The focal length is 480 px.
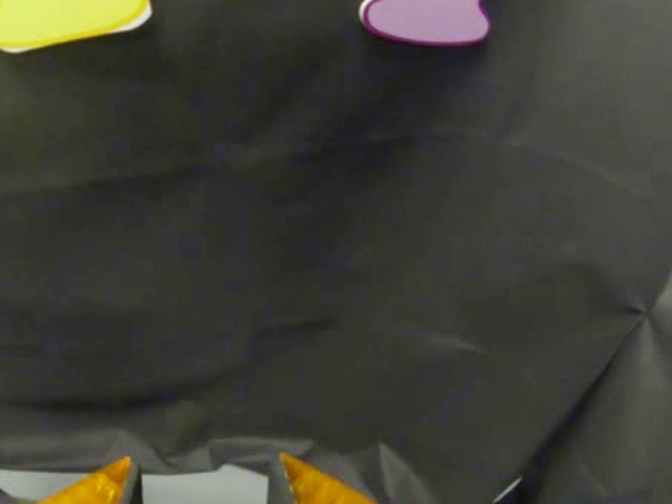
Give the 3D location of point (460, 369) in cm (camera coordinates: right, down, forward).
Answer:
(19.9, 20.0, 70.0)

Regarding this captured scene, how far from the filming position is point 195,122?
0.43 metres

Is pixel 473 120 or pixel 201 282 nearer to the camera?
pixel 473 120

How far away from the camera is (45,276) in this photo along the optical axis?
20.47 inches

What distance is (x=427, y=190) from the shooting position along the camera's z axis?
0.55 m

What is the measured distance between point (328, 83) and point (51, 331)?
0.53 meters

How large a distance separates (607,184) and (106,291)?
63.6 centimetres

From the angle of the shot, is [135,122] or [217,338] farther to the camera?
[217,338]

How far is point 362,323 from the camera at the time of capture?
68.2 centimetres

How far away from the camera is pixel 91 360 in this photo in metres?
0.64

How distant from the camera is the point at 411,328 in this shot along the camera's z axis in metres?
0.68

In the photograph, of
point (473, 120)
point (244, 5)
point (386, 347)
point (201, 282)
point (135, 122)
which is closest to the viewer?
point (244, 5)

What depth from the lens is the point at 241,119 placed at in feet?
1.46

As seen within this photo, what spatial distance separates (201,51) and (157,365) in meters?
0.53

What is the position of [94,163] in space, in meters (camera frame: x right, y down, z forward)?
(-0.238, -0.107, 0.431)

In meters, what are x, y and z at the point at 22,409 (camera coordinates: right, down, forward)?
(-0.564, 0.339, 0.699)

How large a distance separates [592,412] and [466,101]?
52.3 centimetres

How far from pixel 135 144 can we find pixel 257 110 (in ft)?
0.41

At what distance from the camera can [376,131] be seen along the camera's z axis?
49.0 centimetres

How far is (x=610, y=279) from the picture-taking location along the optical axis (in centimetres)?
54.1

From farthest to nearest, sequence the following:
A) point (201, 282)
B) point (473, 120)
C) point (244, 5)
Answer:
point (201, 282) → point (473, 120) → point (244, 5)

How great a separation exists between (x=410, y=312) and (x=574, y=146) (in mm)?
343
